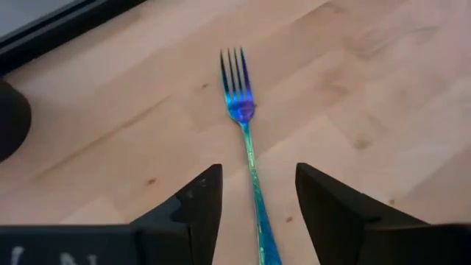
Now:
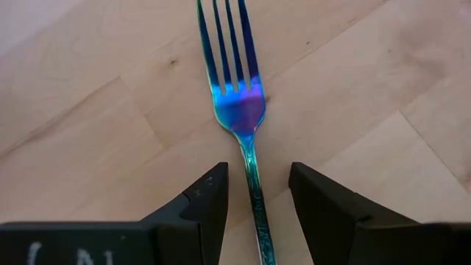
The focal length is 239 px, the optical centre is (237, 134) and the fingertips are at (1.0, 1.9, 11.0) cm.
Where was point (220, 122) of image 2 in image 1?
[230, 115]
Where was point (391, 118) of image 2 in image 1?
[320, 116]
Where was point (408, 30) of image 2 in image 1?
[329, 71]
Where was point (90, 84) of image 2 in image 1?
[155, 98]
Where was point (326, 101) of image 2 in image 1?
[287, 107]
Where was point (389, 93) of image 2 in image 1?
[319, 103]
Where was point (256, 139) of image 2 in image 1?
[250, 126]
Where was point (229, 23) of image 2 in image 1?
[237, 66]
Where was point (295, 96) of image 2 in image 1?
[271, 104]
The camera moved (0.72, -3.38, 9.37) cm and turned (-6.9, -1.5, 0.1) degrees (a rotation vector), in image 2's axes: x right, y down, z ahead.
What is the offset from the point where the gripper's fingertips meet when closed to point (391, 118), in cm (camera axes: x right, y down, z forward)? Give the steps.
Same point in image 1: (320, 116)
Lens distortion: small
Corrected for the turn = (320, 116) rotated by (6.9, 1.5, -0.1) degrees = (328, 86)
Shift in x = 328 - 391 = -63 px
Pixels from centre = 328 - 237 = 91 px
Depth = (focal length * move right - pixels from centre * move ahead) / shift = (239 * 0.72 - 91 * 9.37) / (-63) = (172.08 - 852.67) / (-63) = -680.59 / (-63) = 10.8 cm
Right of the camera ~ 7.1 cm
Down from the camera ~ -0.8 cm
From the fingertips = (right, down, depth) - fingertips = (7.1, -0.8, 10.8) - (1.0, 1.9, 11.0) = (6.1, -2.7, -0.2) cm
Between the fingers? no
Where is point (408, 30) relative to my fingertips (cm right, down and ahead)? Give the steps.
Same point in image 1: (329, 71)
Lens distortion: small
Corrected for the turn = (329, 71) rotated by (6.9, 1.5, -0.1) degrees = (340, 38)
Shift in x = 340 - 408 = -68 px
Pixels from centre = 340 - 237 = 103 px
Depth = (focal length * move right - pixels from centre * move ahead) / shift = (239 * 0.72 - 103 * 9.37) / (-68) = (172.08 - 965.11) / (-68) = -793.03 / (-68) = 11.7 cm
Right of the camera ~ 8.5 cm
Down from the camera ~ -5.2 cm
From the fingertips = (right, down, depth) - fingertips = (8.5, -5.2, 11.7) - (1.0, 1.9, 11.0) = (7.5, -7.1, 0.7) cm
Between the fingers? no
